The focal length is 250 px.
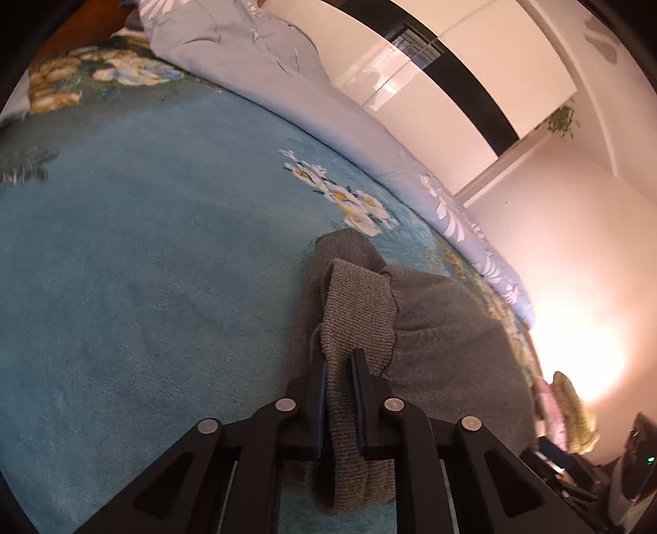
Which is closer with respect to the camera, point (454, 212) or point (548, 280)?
point (454, 212)

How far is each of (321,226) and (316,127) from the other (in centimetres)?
30.1

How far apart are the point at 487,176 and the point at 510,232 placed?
1.117 meters

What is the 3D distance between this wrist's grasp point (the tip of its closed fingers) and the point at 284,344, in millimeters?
44

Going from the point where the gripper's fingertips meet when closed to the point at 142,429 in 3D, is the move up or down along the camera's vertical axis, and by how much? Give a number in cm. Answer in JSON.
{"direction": "down", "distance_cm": 3.1}

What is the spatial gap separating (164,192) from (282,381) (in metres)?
0.169

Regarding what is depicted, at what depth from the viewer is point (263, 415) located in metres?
0.071

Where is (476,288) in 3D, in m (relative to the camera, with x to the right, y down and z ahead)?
(0.373, 0.001, 0.577)

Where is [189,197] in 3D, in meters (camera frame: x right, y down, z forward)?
(-0.117, -0.074, 0.174)

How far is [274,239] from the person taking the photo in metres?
0.214

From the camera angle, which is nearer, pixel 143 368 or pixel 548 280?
pixel 143 368

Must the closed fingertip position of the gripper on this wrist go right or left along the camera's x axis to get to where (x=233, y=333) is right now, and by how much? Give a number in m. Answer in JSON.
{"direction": "left", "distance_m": 0.059}

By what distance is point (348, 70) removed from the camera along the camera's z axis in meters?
1.196

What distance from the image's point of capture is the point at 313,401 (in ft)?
0.269

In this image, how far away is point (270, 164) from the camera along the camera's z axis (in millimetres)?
288

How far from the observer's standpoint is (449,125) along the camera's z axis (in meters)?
1.417

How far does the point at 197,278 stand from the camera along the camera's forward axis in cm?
14.5

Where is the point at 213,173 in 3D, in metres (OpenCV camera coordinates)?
(-0.116, -0.112, 0.210)

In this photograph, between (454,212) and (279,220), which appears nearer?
(279,220)

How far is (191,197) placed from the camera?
176mm

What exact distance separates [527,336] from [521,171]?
9.910 feet

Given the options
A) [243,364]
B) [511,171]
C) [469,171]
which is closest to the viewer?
[243,364]

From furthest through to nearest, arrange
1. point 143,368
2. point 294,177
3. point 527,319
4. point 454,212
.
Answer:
point 527,319 → point 454,212 → point 294,177 → point 143,368

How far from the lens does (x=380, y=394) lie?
3.50 inches

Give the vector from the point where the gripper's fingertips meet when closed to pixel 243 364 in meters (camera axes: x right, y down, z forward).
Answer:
(-0.051, 0.009, 0.004)

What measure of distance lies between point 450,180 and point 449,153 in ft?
0.794

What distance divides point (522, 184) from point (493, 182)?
1.730 feet
